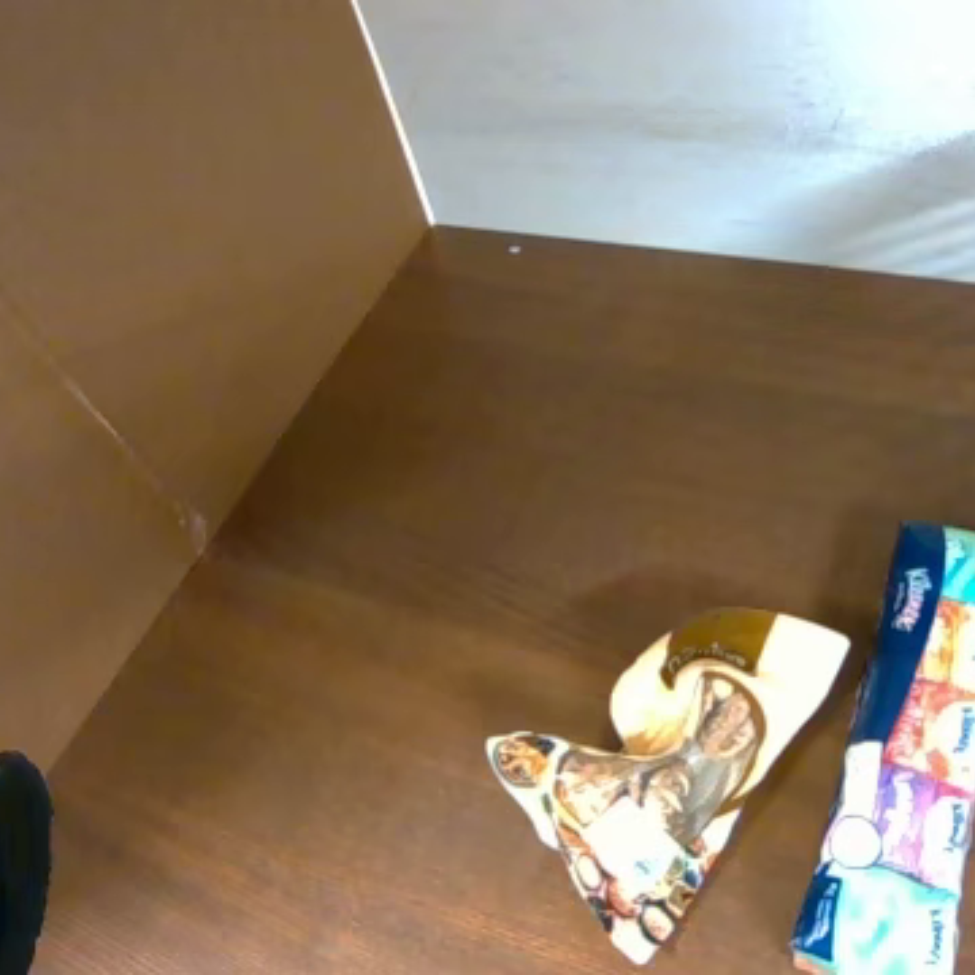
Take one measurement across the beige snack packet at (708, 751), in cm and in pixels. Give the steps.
Real size ~ 19.9 cm
Edge pixels: (562, 855), (843, 657)
Size in the image = sqrt((843 - 562)**2 + (855 - 657)**2) = 344 px
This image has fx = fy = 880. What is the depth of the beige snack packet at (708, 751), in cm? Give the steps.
Distance from the camera = focal length * real size / size in the image = 880 * 19.9 / 344 = 50.9 cm
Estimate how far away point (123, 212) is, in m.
0.592
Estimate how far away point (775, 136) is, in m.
0.705
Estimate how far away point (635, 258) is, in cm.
83.6
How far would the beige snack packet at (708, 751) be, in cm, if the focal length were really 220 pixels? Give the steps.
Distance from the camera = focal length * real size / size in the image = 220 * 19.9 / 344 = 12.7 cm
